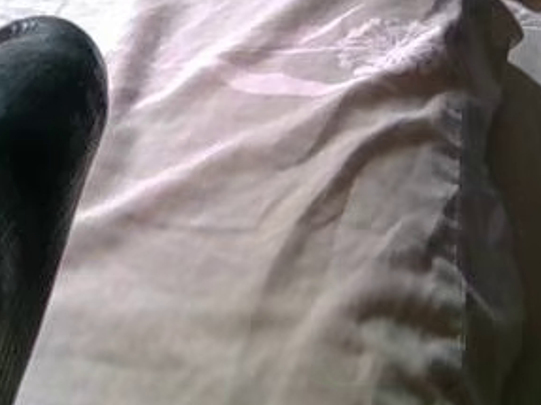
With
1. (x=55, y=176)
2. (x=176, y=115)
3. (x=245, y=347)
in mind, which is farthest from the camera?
(x=176, y=115)

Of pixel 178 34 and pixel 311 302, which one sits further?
pixel 178 34

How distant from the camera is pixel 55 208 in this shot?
82 millimetres

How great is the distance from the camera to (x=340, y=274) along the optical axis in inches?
11.12

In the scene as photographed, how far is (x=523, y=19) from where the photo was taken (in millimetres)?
593

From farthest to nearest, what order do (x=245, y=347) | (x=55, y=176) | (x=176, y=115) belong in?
(x=176, y=115)
(x=245, y=347)
(x=55, y=176)

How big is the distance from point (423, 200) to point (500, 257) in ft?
0.239

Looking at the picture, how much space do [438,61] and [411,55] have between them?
15mm

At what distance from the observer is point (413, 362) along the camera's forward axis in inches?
10.43

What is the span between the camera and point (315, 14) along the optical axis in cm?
40.8

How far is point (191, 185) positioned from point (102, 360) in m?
0.085

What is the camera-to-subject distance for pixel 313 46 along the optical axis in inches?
15.34

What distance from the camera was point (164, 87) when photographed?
0.382 m

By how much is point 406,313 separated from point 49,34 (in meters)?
0.207

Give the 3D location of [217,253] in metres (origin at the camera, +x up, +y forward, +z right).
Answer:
(-0.019, 0.295, -0.020)

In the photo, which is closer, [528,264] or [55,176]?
[55,176]

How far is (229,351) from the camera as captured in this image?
0.264 m

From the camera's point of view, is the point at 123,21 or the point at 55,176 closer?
the point at 55,176

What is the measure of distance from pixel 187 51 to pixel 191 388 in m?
0.207

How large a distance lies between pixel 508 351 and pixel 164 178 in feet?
0.554

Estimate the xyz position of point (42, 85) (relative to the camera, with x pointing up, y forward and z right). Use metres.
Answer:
(0.013, 0.083, -0.025)

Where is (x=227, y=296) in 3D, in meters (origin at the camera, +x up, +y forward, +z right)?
(-0.033, 0.281, -0.015)

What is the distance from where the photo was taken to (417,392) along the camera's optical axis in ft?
0.850
